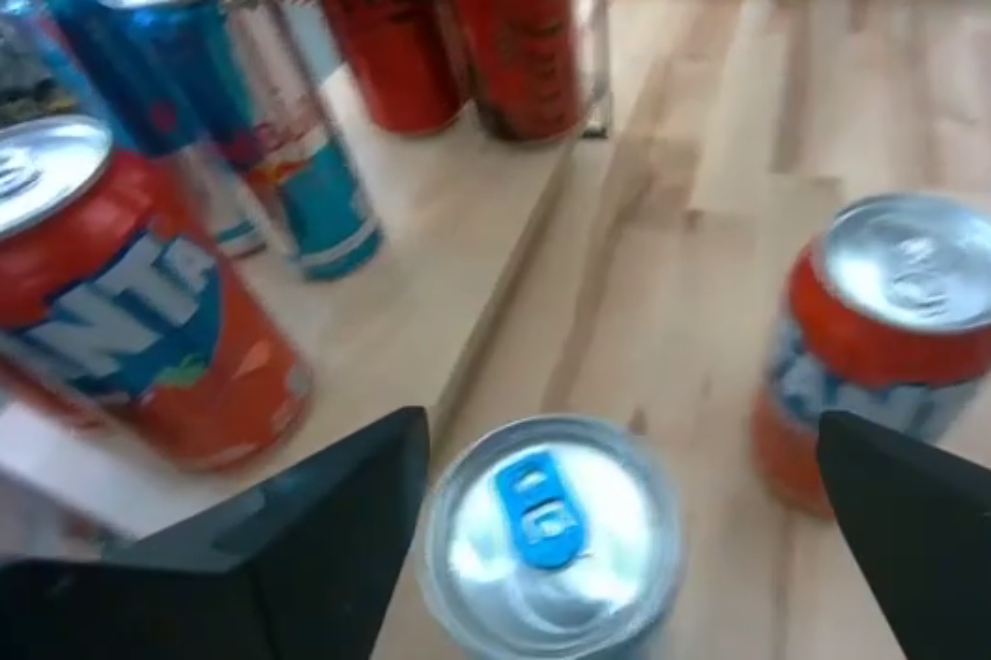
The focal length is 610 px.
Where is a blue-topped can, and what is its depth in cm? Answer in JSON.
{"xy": [210, 30], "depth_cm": 20.5}
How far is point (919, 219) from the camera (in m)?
0.180
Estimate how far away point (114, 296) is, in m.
0.164
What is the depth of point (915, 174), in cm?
36.8
